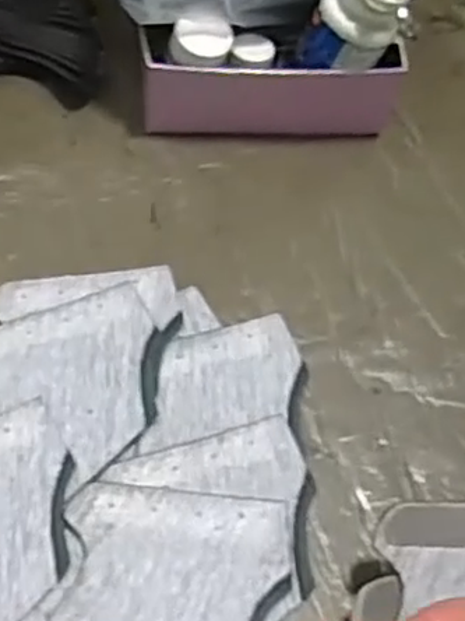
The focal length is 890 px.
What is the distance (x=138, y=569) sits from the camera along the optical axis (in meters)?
0.42

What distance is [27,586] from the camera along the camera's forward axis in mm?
400

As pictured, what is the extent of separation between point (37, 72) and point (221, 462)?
0.31 m

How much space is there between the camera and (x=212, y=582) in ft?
1.37

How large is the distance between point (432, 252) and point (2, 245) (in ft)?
0.86

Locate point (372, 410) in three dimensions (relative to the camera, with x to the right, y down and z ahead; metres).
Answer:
(0.075, 0.054, 0.495)

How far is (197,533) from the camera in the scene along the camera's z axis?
432 mm

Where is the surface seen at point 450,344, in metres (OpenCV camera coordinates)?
(0.124, 0.019, 0.524)

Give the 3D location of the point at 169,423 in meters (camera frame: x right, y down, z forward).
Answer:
(-0.033, 0.058, 0.463)

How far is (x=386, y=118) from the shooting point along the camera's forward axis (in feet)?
2.02

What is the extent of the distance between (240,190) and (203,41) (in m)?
0.10

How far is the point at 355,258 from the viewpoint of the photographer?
546 millimetres

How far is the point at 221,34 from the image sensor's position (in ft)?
1.77

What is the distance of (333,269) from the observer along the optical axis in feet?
1.77

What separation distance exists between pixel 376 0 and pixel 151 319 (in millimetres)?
227

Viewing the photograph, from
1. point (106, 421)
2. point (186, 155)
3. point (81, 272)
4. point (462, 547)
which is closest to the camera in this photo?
point (462, 547)

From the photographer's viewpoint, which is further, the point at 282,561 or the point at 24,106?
the point at 24,106

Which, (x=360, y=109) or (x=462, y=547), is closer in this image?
(x=462, y=547)

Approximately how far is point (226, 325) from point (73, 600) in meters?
0.17

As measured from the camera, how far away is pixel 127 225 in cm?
54.1

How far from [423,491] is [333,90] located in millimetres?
275

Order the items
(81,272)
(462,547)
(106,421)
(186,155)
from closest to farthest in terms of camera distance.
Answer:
(462,547) → (106,421) → (81,272) → (186,155)

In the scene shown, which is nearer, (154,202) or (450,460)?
(450,460)
